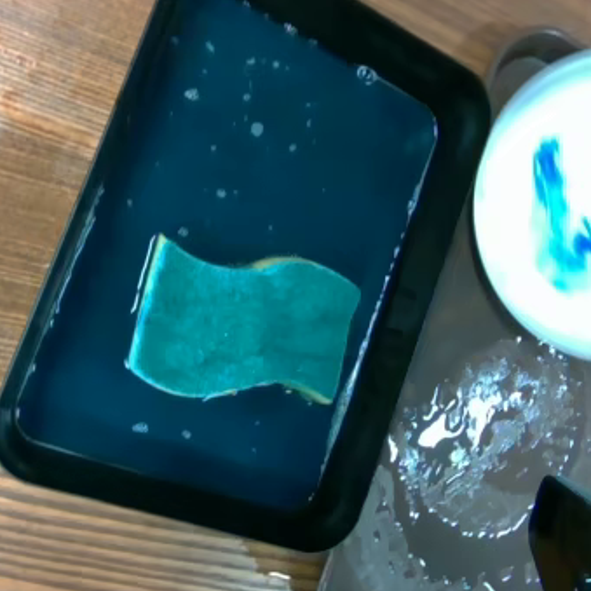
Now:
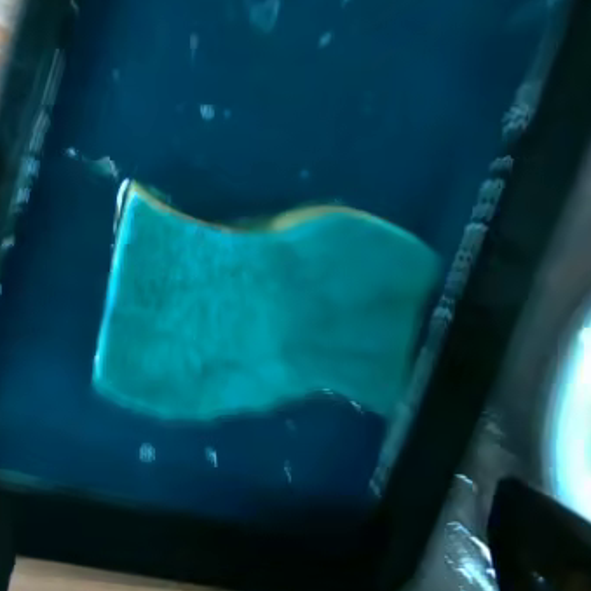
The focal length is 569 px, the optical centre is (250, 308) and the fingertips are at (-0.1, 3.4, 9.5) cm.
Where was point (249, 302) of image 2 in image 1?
[239, 314]
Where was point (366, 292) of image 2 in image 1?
[317, 312]
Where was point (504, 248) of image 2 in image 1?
[405, 292]
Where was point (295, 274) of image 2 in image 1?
[270, 297]
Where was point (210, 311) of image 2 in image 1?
[211, 320]
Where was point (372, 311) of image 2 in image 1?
[320, 326]
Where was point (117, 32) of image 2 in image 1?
[160, 138]
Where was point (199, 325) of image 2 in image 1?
[204, 330]
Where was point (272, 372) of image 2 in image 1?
[253, 364]
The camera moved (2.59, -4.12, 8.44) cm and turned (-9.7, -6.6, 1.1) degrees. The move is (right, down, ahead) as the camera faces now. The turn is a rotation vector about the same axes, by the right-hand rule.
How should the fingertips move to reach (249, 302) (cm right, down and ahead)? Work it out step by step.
Match in image 1: (239, 314)
Lens distortion: small
With the camera's turn undone = (239, 314) rotated by (9.7, 6.6, -1.1) degrees = (304, 216)
Shift in y = 216 - 302 = -86 px
Pixels from centre = 216 - 308 = -92 px
Depth = (focal length * move down - pixels from centre * move ahead) / shift = (569 * (-4.12) - (-92) * 8.44) / (-86) = (-2344.28 - (-776.48)) / (-86) = -1567.8 / (-86) = 18.2 cm
Right of the camera = (x - centre x) * depth / focal length = (249 - 250) * 18.2 / 569 = 0.0 cm
Down from the camera = (y - centre y) * depth / focal length = (302 - 308) * 18.2 / 569 = -0.2 cm
From the fingertips = (right, down, depth) - fingertips = (0.0, -0.2, 18.2) - (-0.1, 3.4, 9.5) = (0.1, -3.6, 8.7) cm
Would the fingertips close on that exact spot? no
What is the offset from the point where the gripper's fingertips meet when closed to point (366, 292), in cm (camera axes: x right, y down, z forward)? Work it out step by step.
Match in image 1: (317, 312)
Lens distortion: small
With the camera's turn undone = (317, 312) rotated by (9.7, 6.6, -1.1) degrees = (385, 212)
Shift in y = 212 - 292 = -80 px
Pixels from centre = 212 - 308 = -96 px
Depth = (focal length * move down - pixels from centre * move ahead) / shift = (569 * (-4.12) - (-96) * 8.44) / (-80) = (-2344.28 - (-810.24)) / (-80) = -1534.04 / (-80) = 19.2 cm
Right of the camera = (x - centre x) * depth / focal length = (366 - 250) * 19.2 / 569 = 3.9 cm
Down from the camera = (y - centre y) * depth / focal length = (292 - 308) * 19.2 / 569 = -0.5 cm
From the fingertips = (right, down, depth) - fingertips = (3.9, -0.5, 19.2) - (-0.1, 3.4, 9.5) = (4.0, -3.9, 9.7) cm
Would the fingertips close on that exact spot? no
